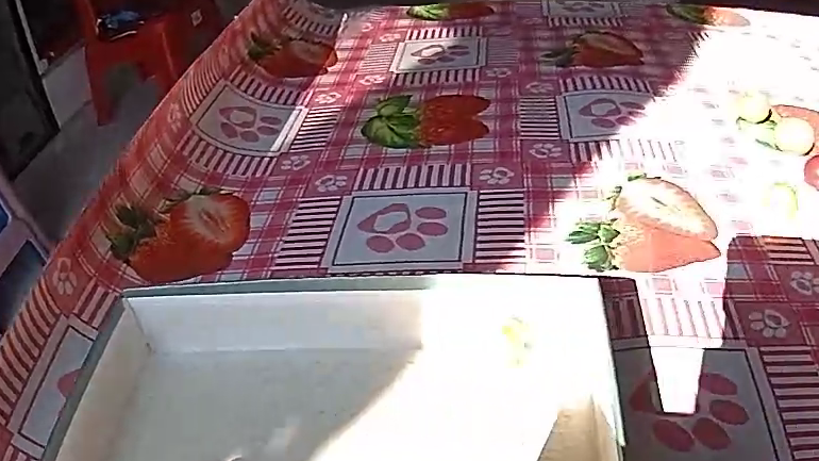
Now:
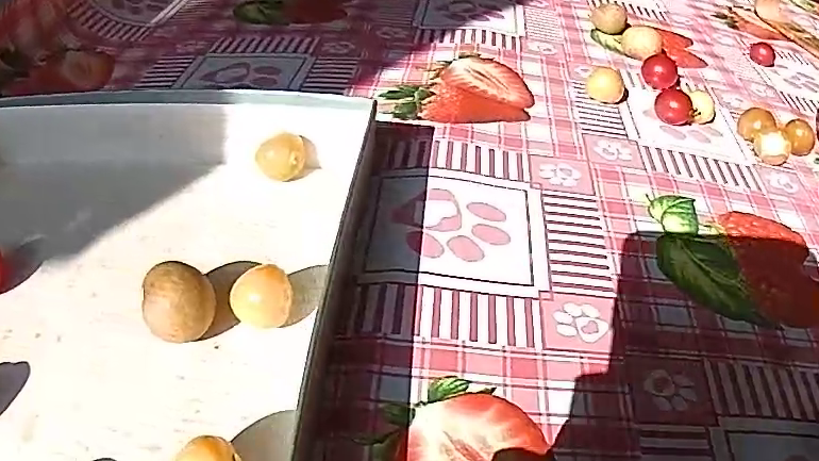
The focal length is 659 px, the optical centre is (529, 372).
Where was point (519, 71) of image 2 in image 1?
[691, 191]
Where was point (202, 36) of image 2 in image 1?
[339, 169]
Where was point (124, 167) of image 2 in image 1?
[314, 358]
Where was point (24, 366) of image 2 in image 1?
out of view
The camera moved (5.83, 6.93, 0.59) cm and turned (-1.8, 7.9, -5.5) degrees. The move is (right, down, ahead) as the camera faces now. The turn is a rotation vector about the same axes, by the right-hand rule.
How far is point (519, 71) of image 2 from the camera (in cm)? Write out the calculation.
Same point in image 1: (691, 191)
Lens distortion: too large to triangulate
Depth ≈ 36.2 cm
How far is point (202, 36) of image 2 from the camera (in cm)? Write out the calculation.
Same point in image 1: (339, 169)
Lens distortion: too large to triangulate
Depth ≈ 34.9 cm
